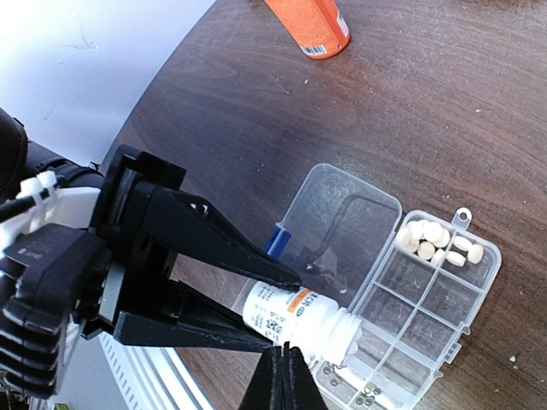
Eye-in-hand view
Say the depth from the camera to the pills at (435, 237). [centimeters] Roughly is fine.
Depth: 15 cm.

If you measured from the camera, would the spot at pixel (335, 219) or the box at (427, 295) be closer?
The box at (427, 295) is the nearer one.

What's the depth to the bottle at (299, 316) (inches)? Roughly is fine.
Roughly 5 in.

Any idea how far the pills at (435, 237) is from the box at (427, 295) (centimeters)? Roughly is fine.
3 cm or so.

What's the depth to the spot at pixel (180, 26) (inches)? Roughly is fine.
Around 20 in.

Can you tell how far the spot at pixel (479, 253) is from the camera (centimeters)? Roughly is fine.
I'd estimate 14 cm.

